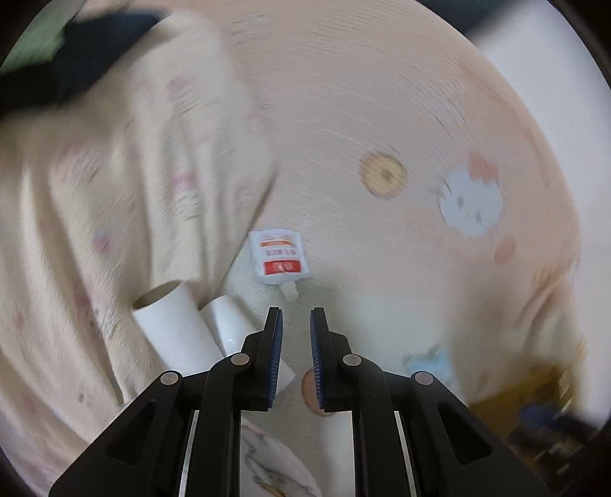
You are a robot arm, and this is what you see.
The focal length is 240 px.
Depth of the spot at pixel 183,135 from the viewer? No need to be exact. About 189 mm.
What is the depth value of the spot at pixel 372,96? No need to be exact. About 242 mm.
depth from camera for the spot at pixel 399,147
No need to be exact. About 276 mm.
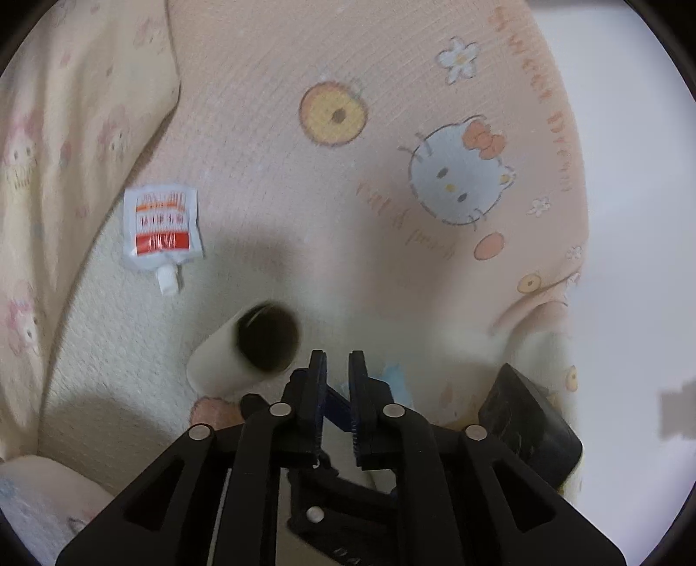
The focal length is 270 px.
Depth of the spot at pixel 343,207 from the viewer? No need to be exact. About 269 mm.
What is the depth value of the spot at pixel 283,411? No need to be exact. About 74 mm.
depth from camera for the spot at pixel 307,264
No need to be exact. About 274 mm.
